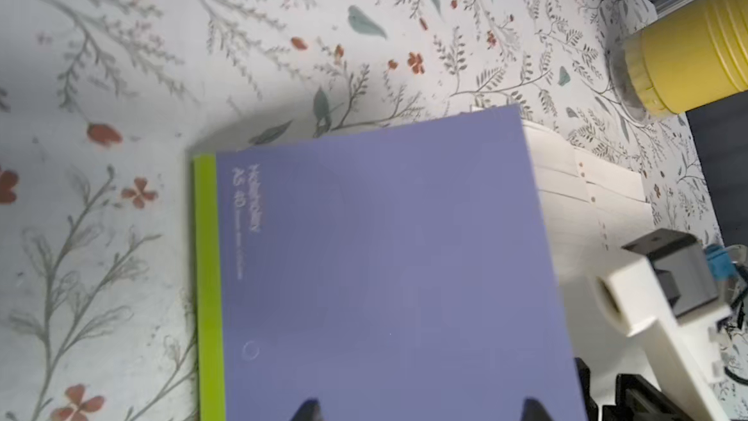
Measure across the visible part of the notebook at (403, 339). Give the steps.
Real size ≈ 14.6 cm
Edge pixels: (200, 348), (566, 332)
Apparent size = √((566 - 200)² + (348 - 332)²) = 366 px
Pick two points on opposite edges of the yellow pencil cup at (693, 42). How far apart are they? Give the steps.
Real size ≈ 10.5 cm
Edge pixels: (680, 9), (717, 99)
Apparent size = √((717 - 680)² + (99 - 9)²) = 97 px
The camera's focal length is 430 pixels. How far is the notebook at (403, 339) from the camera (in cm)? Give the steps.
Depth = focal length × real size / apparent size = 430 × 14.6 / 366 = 17.2 cm
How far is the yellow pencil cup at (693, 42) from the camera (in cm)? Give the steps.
Depth = focal length × real size / apparent size = 430 × 10.5 / 97 = 46.5 cm
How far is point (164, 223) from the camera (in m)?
0.184
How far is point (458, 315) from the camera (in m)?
0.169
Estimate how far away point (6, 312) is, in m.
0.146
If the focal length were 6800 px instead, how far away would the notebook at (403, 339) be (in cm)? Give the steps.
Depth = focal length × real size / apparent size = 6800 × 14.6 / 366 = 271.3 cm
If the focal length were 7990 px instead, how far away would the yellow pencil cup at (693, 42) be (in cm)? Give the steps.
Depth = focal length × real size / apparent size = 7990 × 10.5 / 97 = 864.9 cm
